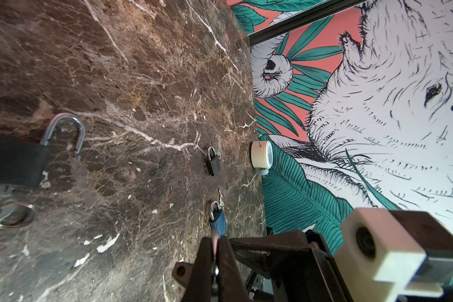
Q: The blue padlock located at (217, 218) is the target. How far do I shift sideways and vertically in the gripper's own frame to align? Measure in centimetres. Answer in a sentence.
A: Aligning the claw with the blue padlock located at (217, 218) in gripper coordinates takes 1.1 cm right and 16.5 cm down.
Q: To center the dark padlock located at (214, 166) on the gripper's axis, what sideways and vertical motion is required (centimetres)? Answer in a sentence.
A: The sideways and vertical offset from the gripper's axis to the dark padlock located at (214, 166) is 0.5 cm right and 8.9 cm down.
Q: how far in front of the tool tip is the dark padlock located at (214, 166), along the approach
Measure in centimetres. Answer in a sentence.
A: The axial distance from the jaws to the dark padlock located at (214, 166) is 21.6 cm.
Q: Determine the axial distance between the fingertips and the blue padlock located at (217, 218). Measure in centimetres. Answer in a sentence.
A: The fingertips would come level with the blue padlock located at (217, 218) after a forward move of 16.8 cm.
